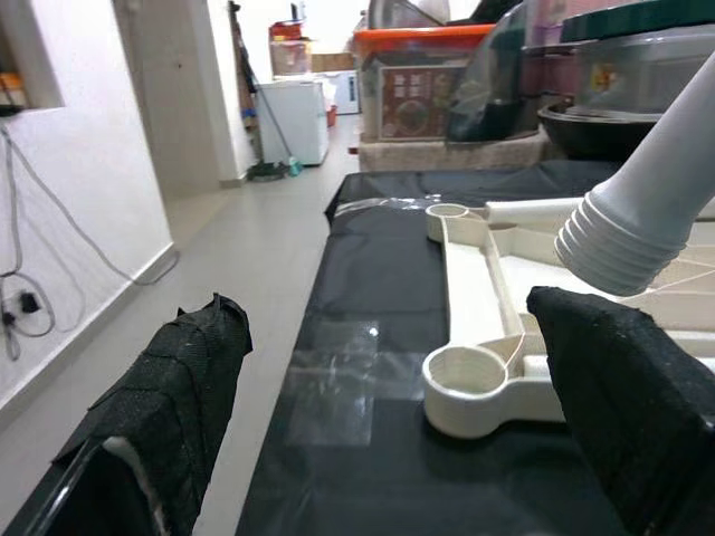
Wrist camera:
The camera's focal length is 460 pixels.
How far back from the lens is the black cover at pixel <336, 381>?
=> 345 mm
Give an estimate of the distance between point <411, 433> and point <508, 507>.
=> 72 mm
Please verify whether the lens is less than 540 mm from point <604, 101>. (yes/no)
=> no
Estimate how far from the lens point <457, 160> is.
=> 1229 mm
Give the 3D distance separating point <604, 101> and the black cover at pixel <336, 381>.
=> 903 mm
